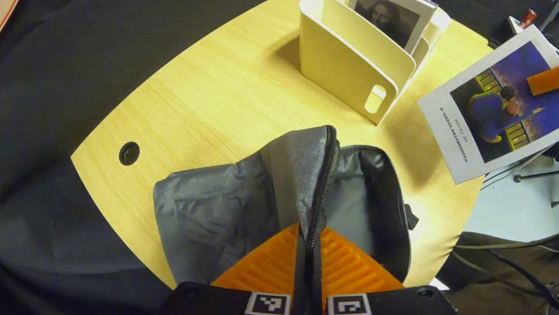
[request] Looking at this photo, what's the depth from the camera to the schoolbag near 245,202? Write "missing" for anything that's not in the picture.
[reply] I'd say 38.8 cm.
